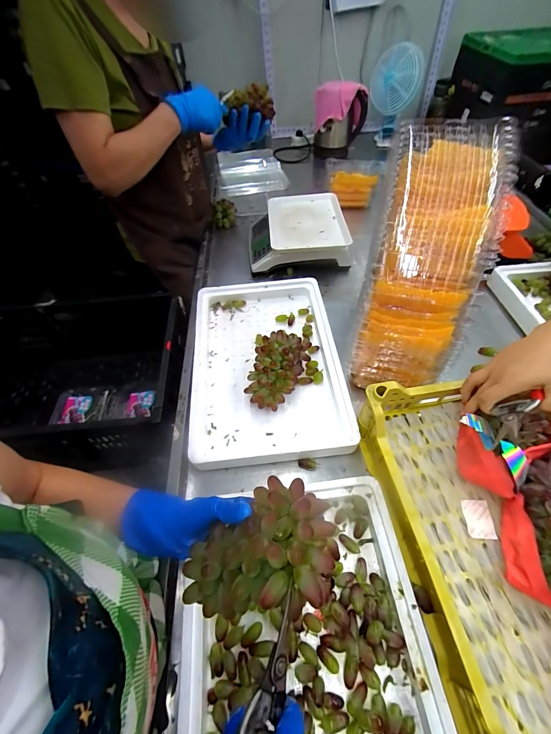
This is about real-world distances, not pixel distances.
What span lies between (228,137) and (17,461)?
96.8 cm

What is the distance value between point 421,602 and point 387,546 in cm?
7.4

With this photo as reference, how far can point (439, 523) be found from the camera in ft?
1.458

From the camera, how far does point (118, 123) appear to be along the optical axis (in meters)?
0.652

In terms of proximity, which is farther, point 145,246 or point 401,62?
point 401,62

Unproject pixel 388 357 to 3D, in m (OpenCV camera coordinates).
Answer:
(0.201, -0.018, 0.539)

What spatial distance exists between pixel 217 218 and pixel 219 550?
1.011 m

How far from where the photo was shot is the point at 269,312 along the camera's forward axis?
752 millimetres

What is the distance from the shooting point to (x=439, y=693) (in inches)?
13.53

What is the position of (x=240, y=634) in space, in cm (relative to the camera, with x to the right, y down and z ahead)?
(-4.6, 34.8, 39.6)

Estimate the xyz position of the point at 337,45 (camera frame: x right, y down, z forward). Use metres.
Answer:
(0.228, -1.192, 1.128)

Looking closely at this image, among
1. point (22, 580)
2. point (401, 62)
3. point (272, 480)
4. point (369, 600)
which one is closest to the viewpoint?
point (22, 580)

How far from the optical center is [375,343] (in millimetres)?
533

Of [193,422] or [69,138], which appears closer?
[193,422]

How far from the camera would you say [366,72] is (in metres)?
1.235

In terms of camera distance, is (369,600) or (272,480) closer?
(272,480)

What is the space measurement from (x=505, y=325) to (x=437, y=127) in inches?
19.42

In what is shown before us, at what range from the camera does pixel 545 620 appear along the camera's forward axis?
377mm

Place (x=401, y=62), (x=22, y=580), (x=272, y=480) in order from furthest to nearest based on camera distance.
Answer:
(x=401, y=62), (x=272, y=480), (x=22, y=580)

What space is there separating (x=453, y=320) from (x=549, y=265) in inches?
20.44

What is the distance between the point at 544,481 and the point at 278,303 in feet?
1.949

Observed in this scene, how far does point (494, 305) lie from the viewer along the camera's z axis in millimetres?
759

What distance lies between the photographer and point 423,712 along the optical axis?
0.346 meters
